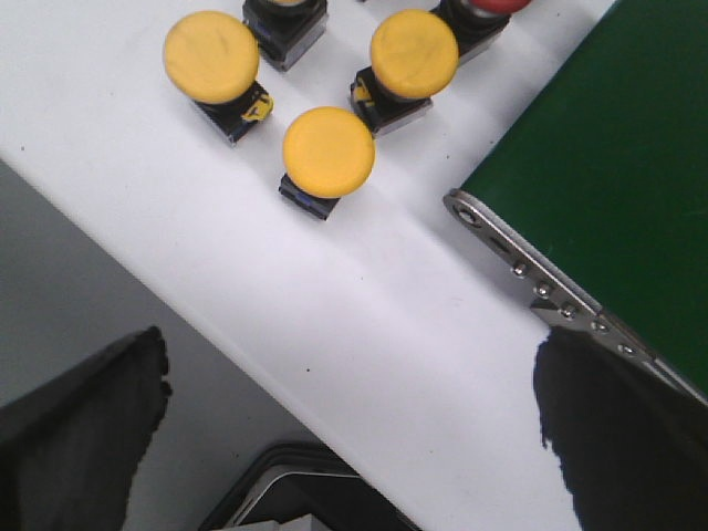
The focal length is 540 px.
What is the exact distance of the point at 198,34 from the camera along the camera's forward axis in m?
0.219

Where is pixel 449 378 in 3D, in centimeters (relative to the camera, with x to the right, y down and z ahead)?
(5.1, 7.5, 29.4)

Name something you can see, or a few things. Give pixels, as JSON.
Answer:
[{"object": "red button", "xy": [492, 6]}, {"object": "dark bin", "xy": [288, 499]}]

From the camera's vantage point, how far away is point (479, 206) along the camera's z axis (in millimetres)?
230

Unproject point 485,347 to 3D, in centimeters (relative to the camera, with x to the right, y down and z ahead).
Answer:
(7.1, 5.9, 29.8)

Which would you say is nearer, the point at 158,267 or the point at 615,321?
the point at 615,321

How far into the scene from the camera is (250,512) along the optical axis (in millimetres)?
901

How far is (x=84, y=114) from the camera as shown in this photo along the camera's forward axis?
0.929 ft

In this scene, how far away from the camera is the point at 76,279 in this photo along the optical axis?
1.055 m

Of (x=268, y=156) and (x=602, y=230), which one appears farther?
(x=268, y=156)

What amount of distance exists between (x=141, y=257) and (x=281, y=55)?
0.415ft

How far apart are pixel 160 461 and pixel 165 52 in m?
1.005

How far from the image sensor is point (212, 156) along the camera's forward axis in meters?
0.290

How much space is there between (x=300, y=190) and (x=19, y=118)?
5.96 inches

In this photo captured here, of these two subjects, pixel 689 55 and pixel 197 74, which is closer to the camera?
pixel 197 74

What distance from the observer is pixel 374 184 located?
0.298 m

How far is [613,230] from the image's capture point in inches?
9.32

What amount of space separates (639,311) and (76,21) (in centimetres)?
31.0
